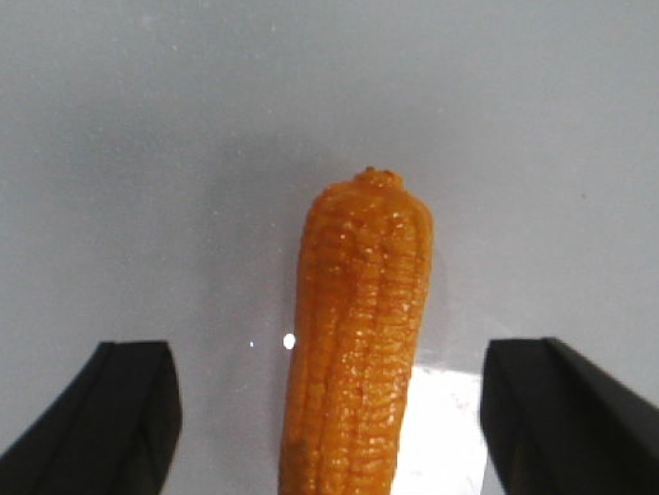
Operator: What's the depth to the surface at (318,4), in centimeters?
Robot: Approximately 22.8 centimeters.
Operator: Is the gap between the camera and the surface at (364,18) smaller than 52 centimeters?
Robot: Yes
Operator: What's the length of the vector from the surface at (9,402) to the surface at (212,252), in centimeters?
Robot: Around 9.4 centimeters.
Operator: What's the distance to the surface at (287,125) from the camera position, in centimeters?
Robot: The camera is 23.0 centimeters from the surface at (287,125).
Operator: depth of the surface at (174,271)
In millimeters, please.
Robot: Maybe 234 millimeters.
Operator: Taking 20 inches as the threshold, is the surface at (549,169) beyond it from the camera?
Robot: No
